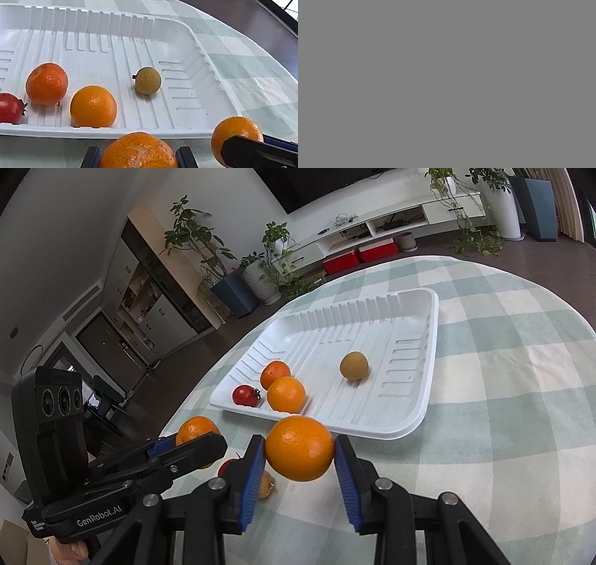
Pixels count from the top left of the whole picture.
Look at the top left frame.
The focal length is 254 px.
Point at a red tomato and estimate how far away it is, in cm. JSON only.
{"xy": [3, 108], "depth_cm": 17.6}
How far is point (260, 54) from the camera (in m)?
0.416
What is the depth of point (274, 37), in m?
1.884
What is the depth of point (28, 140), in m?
0.194
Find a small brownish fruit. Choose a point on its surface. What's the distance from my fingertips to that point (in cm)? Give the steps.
Where the fingertips would meet: pixel (138, 156), depth ≈ 13.1 cm
Small brownish fruit: pixel (147, 80), depth ≈ 25.3 cm
Forward = object depth - fingertip depth = 25.3 - 13.1 = 12.2 cm
Right of the fingertips ≈ 0.9 cm
Down from the fingertips ≈ -4.4 cm
Straight-line distance = √(forward² + right² + down²) = √(12.2² + 0.9² + (-4.4)²) = 13.0 cm
